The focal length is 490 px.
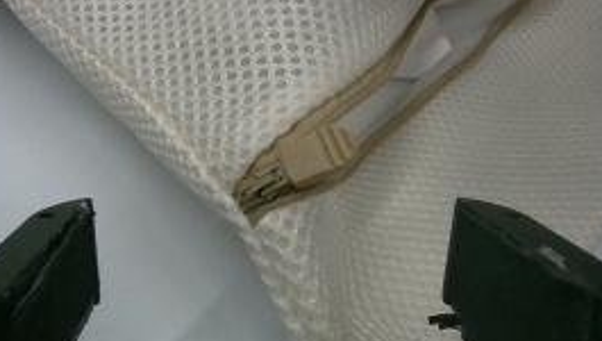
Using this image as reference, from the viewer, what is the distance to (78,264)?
0.072 m

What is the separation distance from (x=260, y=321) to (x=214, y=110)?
0.188 feet

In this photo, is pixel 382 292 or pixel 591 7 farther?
pixel 591 7

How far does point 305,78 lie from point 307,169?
26 millimetres

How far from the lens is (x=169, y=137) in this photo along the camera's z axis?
0.399 feet

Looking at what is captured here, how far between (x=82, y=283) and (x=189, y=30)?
89mm

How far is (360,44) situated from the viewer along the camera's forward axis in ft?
0.468

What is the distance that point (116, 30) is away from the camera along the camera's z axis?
0.474 ft

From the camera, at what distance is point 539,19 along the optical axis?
0.235m

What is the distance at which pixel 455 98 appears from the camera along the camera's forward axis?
0.198 metres

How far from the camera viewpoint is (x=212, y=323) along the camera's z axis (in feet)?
0.419

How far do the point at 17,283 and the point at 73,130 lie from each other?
0.123 meters

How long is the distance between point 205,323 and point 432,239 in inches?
2.84

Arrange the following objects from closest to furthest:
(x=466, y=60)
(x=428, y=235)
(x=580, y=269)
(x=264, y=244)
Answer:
1. (x=580, y=269)
2. (x=264, y=244)
3. (x=428, y=235)
4. (x=466, y=60)

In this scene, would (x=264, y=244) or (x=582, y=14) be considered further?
(x=582, y=14)

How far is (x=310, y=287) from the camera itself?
0.106m

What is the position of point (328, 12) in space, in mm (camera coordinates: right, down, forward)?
(7, -43, 140)

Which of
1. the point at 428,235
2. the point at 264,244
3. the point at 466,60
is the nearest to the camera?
the point at 264,244

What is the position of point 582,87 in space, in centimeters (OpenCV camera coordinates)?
(11.0, -3.2, 21.3)

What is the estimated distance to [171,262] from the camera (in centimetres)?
13.9

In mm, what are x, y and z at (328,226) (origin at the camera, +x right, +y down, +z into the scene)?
(7, 15, 136)

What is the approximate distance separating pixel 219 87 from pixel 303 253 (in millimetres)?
52
